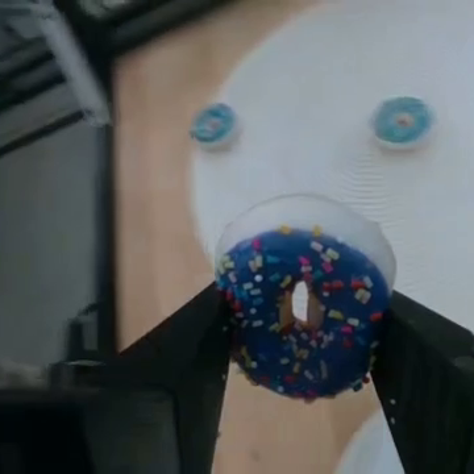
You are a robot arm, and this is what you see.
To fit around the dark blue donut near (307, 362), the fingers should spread 3.7 centimetres.
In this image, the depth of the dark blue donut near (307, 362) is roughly 10.0 centimetres.
